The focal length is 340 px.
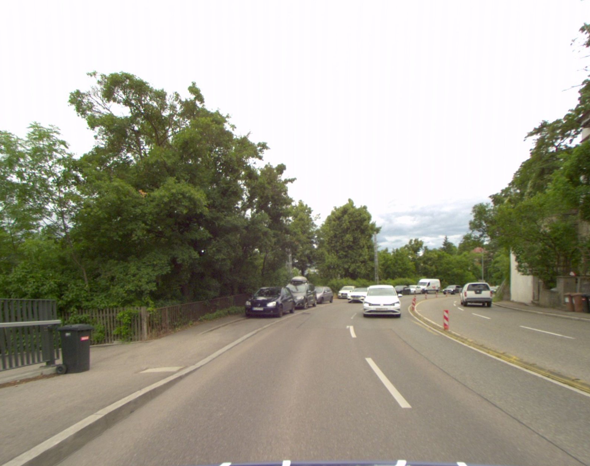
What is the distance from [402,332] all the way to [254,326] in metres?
5.65

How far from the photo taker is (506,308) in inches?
931

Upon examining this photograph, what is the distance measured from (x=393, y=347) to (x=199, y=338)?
608 centimetres

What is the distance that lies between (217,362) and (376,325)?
28.1 ft

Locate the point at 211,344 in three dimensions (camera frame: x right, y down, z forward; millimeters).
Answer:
(-2448, 3235, 9497)

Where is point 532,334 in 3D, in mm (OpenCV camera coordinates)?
(7929, 3416, 11177)

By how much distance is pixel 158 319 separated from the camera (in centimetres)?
1049

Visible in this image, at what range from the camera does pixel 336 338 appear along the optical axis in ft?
34.7

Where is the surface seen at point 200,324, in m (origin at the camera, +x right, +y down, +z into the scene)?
(-3.82, 3.68, 13.21)

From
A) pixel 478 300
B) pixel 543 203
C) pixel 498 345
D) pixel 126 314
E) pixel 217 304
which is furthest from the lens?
pixel 478 300

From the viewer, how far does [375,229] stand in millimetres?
51693

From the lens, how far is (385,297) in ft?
57.6

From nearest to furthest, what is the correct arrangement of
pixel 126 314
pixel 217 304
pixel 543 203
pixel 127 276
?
pixel 126 314 < pixel 127 276 < pixel 217 304 < pixel 543 203

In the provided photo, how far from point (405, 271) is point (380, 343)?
6159 centimetres

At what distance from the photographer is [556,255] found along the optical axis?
826 inches

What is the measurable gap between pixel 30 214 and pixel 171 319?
16.6 feet

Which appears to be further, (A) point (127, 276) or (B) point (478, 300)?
(B) point (478, 300)

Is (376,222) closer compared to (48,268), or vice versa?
(48,268)

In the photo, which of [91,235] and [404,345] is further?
[91,235]

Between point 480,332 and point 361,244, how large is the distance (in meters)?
38.0

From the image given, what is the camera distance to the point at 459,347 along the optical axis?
8863mm

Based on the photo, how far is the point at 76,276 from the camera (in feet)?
36.9

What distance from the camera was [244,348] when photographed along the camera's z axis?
8.91 meters
